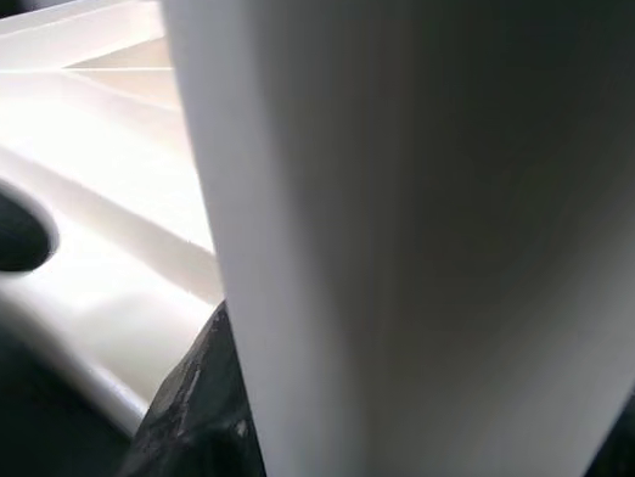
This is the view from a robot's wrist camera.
Prompt: Give the depth of pixel (251, 190) relative to the camera.
Response: 56 millimeters

Prompt: I'd like to know the distance between pixel (251, 190) and pixel (251, 393).
Response: 25 millimeters

Prompt: What depth would a depth sensor at the camera report for pixel (180, 375)?
Response: 66 millimeters

Prompt: need distance pixel (180, 375) to pixel (487, 114)
Response: 50 millimeters

Prompt: Pixel (215, 415) — depth?
Response: 60 millimeters

Prompt: From the viewpoint of this shot, is pixel (294, 54) under 60 millimeters away? (yes/no)
Response: yes

Prompt: What distance separates pixel (195, 424) from pixel (294, 54)?
Response: 43 millimeters

Prompt: Guess how far pixel (251, 393) is from the lens.
Response: 62 millimeters

